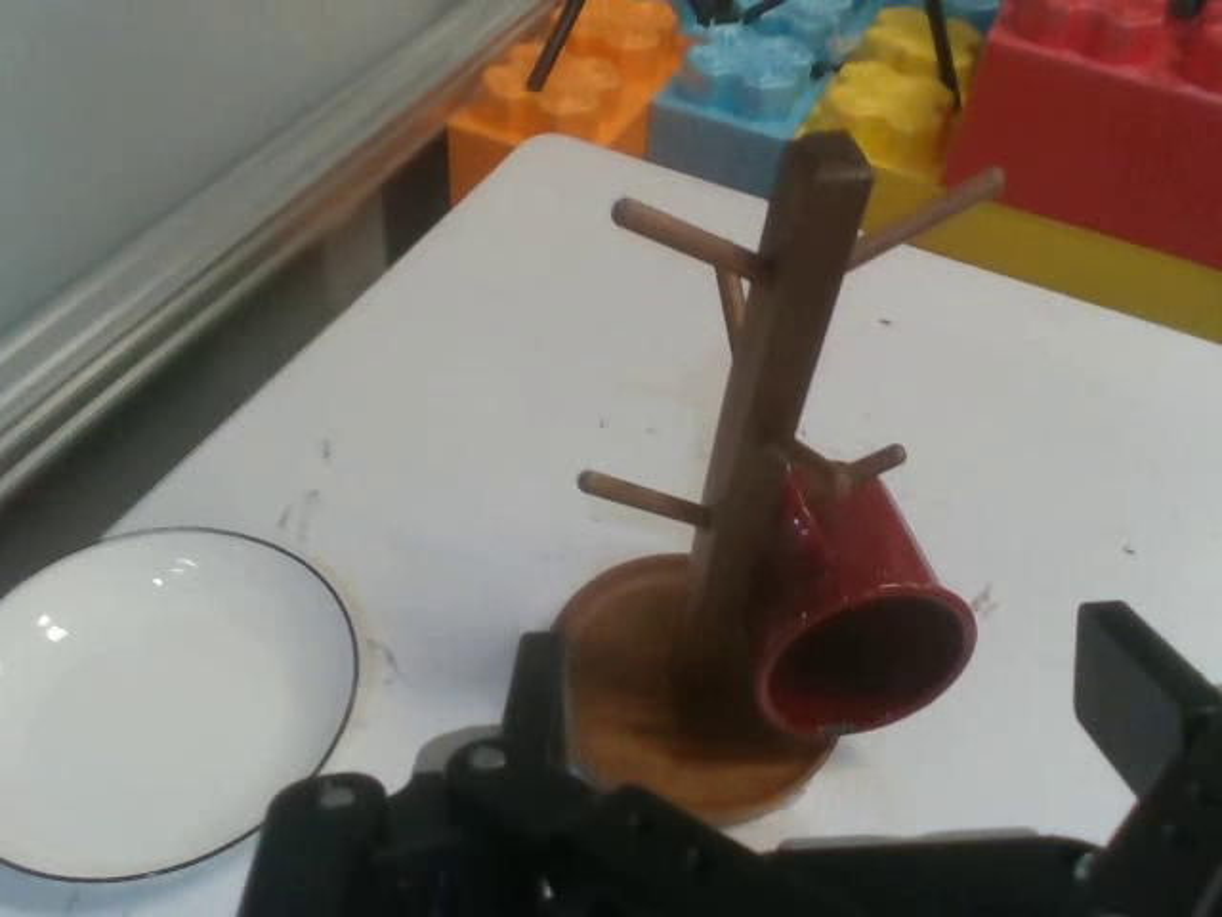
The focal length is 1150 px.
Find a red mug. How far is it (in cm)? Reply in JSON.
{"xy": [860, 631], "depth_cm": 55.9}
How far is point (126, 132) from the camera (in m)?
0.832
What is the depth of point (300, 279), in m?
1.103
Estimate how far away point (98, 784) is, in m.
0.507
